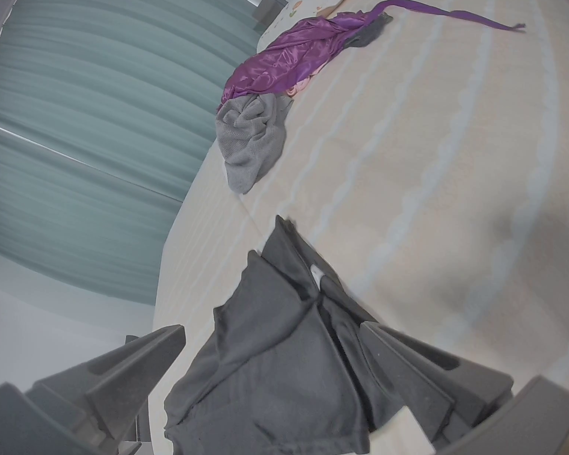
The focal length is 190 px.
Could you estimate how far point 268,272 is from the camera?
232 millimetres

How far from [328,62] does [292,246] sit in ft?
1.294

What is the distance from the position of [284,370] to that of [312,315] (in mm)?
67

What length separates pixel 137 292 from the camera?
6.619 feet

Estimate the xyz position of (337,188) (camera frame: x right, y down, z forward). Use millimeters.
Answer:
(59, -43, 206)

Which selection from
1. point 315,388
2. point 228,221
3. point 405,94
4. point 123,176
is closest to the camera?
point 315,388

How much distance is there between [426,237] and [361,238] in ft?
0.179

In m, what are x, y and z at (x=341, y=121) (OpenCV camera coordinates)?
(0.079, -0.142, 0.238)

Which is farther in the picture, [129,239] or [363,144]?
[129,239]

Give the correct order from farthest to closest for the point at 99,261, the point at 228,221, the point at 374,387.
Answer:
the point at 99,261 → the point at 228,221 → the point at 374,387

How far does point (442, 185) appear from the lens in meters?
0.124

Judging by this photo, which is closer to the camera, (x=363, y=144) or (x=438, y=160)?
(x=438, y=160)

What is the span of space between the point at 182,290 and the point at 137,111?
57.09 inches

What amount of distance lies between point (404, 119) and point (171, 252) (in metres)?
1.163

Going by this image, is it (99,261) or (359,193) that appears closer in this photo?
(359,193)

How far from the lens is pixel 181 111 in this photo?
4.028 feet

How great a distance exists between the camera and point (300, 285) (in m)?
0.186

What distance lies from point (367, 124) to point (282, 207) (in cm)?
15.3

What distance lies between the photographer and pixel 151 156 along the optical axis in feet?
4.285

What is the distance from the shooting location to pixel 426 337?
100 millimetres

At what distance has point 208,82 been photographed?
1.188m

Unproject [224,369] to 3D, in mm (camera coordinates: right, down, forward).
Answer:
(-85, 209, 233)

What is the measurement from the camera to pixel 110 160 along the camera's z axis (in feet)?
3.836
